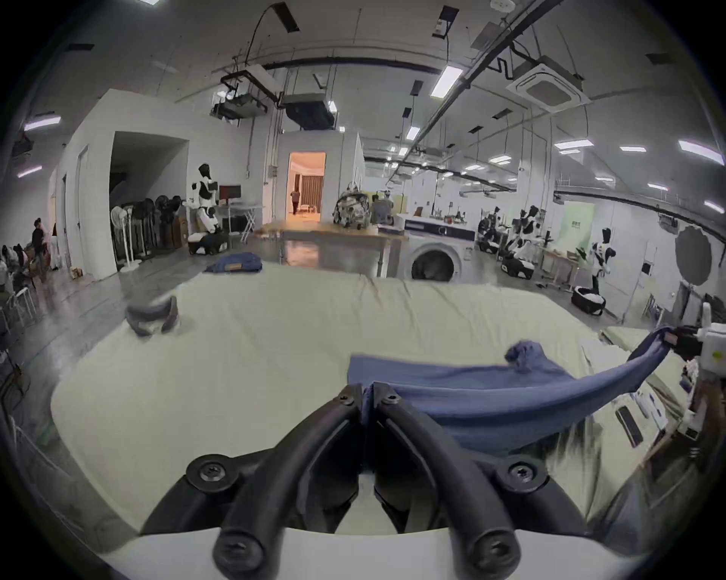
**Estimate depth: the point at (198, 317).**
~52 cm

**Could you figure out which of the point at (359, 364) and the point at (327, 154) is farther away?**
The point at (327, 154)

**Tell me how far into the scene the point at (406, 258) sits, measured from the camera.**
~159 cm

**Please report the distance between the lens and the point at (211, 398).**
~31 cm

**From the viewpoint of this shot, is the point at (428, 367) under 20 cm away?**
No

